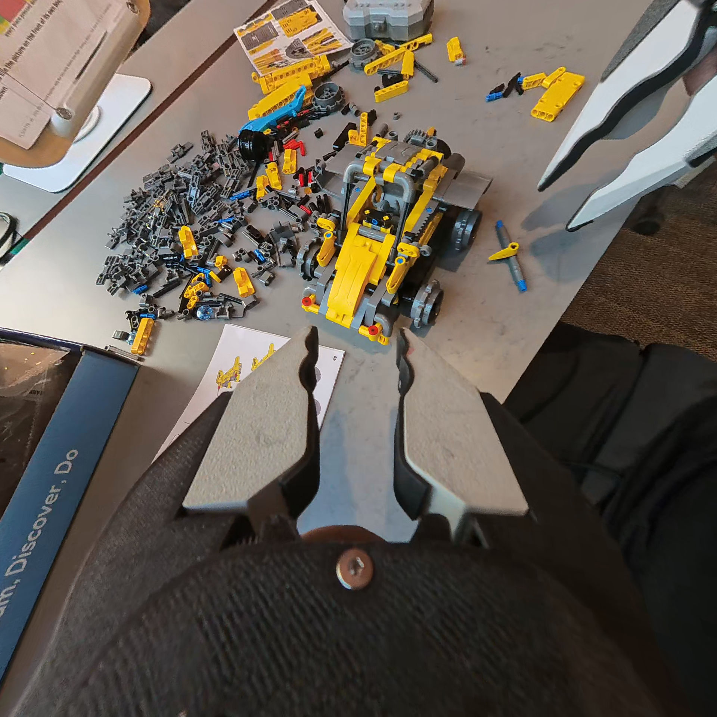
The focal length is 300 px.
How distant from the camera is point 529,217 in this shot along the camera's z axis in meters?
0.27

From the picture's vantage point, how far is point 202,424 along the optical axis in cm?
8.2

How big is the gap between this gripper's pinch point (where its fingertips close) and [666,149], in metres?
0.21

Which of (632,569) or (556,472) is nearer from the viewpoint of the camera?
(556,472)

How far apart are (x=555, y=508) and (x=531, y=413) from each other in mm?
310

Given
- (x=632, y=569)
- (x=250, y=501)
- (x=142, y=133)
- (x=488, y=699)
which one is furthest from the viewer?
(x=142, y=133)

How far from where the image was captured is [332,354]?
0.27 metres

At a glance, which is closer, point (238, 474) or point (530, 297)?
point (238, 474)

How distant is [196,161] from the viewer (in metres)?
0.36

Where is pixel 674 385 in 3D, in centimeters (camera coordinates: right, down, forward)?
(30.6, 2.6, 29.1)

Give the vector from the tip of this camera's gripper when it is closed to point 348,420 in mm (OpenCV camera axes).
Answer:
(-8, 66, 96)

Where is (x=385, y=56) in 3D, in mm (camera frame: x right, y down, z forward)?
(33, -368, 367)

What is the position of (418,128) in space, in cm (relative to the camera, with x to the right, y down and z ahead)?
(6.7, -25.4, 33.2)

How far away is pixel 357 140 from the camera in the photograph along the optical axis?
0.34 metres

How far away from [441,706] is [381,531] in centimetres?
20.0

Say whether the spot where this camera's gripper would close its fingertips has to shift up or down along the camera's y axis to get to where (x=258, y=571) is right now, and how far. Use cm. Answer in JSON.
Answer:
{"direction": "down", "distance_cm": 5.0}

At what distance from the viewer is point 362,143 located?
13.16 inches

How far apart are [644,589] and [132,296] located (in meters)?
0.51

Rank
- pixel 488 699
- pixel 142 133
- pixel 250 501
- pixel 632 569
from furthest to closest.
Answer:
1. pixel 142 133
2. pixel 632 569
3. pixel 250 501
4. pixel 488 699

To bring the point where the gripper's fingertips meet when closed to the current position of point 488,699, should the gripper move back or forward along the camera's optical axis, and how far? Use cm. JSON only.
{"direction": "back", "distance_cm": 11.4}

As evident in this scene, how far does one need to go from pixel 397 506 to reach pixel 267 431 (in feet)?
0.58

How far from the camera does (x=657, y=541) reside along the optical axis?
21.0 centimetres

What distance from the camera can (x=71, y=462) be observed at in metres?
0.25

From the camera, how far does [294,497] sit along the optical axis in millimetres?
71

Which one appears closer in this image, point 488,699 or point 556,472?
point 488,699

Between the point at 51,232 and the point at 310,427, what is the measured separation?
1.754ft

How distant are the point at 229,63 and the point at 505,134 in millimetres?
417
